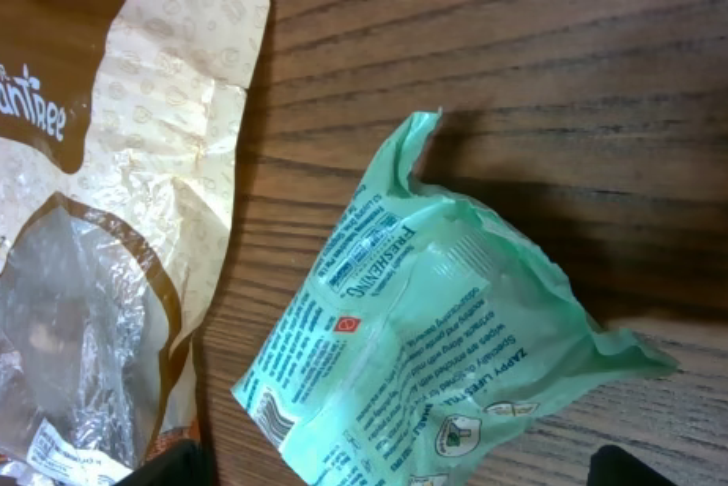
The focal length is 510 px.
Input: If each half of the frame held a separate inventory, which half's inventory, left or right, would contain the brown label @ <27, 44>?
Output: left
Input: To stack the teal tissue packet @ <437, 344> on top of the brown label @ <27, 44>, which way across the picture must the teal tissue packet @ <437, 344> be moved, right or left?
Output: left
Input: If the photo is revealed on screen with a downward wipe, which of the teal tissue packet @ <437, 344> or the brown label @ <27, 44> shows up first?
Output: the brown label
